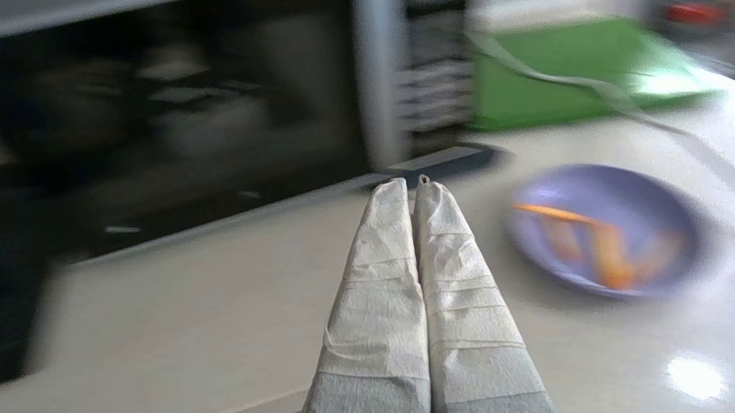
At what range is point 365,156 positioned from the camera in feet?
1.822

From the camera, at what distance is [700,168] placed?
53.4 cm

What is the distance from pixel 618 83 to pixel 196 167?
562mm

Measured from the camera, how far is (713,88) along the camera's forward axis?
611 millimetres

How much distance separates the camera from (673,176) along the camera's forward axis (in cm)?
52.9

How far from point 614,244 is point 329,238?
11.93 inches

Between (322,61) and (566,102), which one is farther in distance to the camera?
(566,102)

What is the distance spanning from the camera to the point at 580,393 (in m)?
0.379

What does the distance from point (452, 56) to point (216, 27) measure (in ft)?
0.808

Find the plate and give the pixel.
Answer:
(634,199)

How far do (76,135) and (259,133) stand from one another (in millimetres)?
171

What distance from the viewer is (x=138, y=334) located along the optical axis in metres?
0.468

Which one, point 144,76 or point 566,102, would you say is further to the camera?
point 566,102

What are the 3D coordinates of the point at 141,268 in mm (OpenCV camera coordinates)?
(-262, 72, 530)

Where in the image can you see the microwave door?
[141,98]

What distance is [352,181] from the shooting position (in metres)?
0.573

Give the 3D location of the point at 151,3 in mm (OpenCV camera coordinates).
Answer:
(-180, -169, 386)

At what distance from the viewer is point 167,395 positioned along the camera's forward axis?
0.416m
